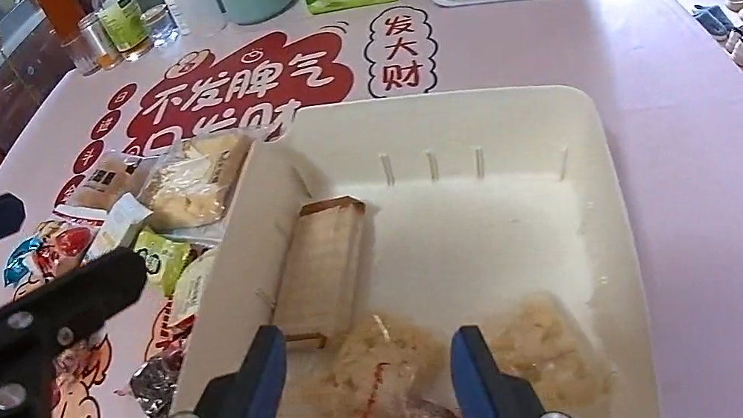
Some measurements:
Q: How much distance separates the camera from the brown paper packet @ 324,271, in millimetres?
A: 327 mm
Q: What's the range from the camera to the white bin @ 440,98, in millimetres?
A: 311 mm
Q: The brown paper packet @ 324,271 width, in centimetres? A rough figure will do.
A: 6 cm
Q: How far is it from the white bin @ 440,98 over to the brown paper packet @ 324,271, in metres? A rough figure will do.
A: 0.15 m
